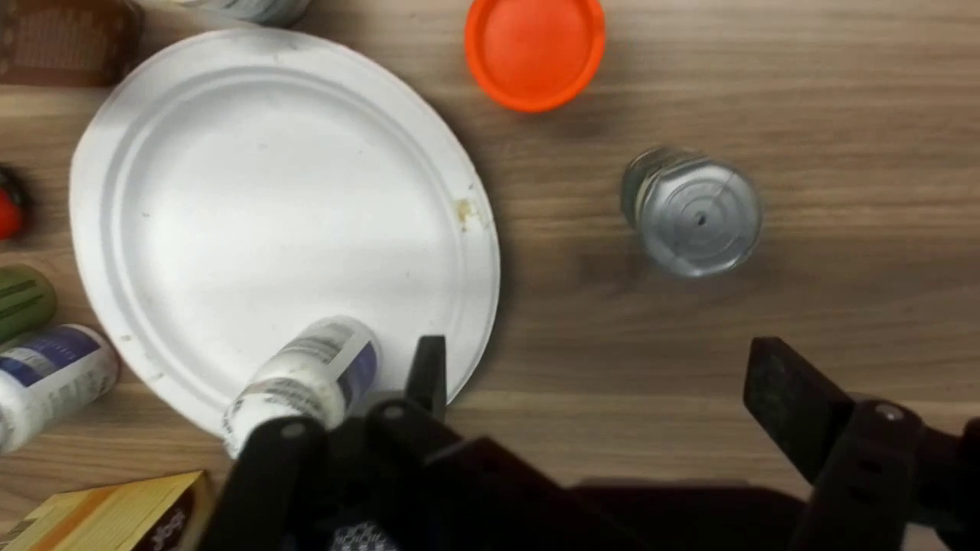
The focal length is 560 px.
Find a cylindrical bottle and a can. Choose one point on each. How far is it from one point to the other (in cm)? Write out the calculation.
Cylindrical bottle: pixel (59, 368), depth ≈ 29.2 cm
Can: pixel (692, 207), depth ≈ 20.5 cm
Difference across the image ≈ 30.7 cm
Depth difference = 29.2 - 20.5 = 8.7 cm
Total distance = sqrt(difference across the image^2 + depth difference^2) = sqrt(30.7^2 + 8.7^2) = 31.9 cm
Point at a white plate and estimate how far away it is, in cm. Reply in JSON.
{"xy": [280, 205], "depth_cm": 28.8}
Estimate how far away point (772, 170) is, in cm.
25.9
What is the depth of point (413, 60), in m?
0.261
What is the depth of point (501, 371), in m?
0.305
